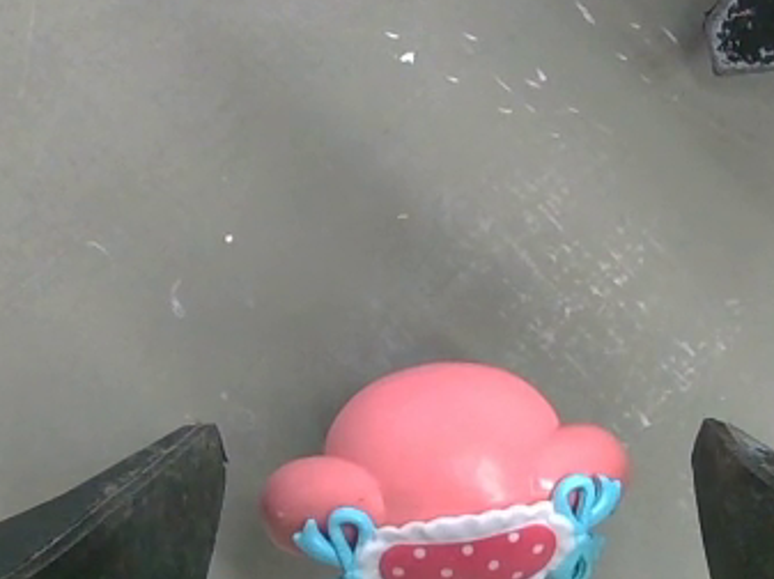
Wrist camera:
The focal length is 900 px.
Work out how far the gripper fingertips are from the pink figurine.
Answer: Something like 2.2 cm.
